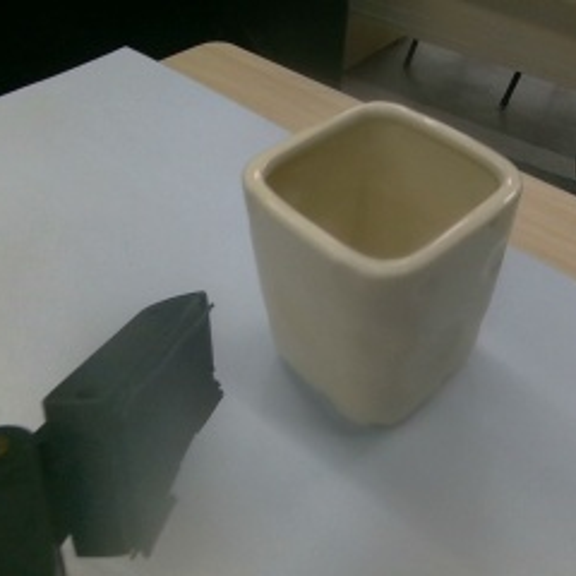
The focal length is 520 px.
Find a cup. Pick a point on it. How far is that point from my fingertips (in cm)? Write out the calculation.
Where the fingertips would meet: at (402, 317), depth ~ 11.2 cm
Cup: at (382, 198), depth ~ 23.9 cm
Forward = object depth - fingertip depth = 23.9 - 11.2 = 12.7 cm
Right of the fingertips ~ 0.1 cm
Down from the fingertips ~ -4.7 cm
Straight-line distance = sqrt(forward**2 + right**2 + down**2) = sqrt(12.7**2 + 0.1**2 + (-4.7)**2) = 13.5 cm
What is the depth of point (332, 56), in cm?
128.6
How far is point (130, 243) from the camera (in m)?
0.312
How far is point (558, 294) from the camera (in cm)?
29.2
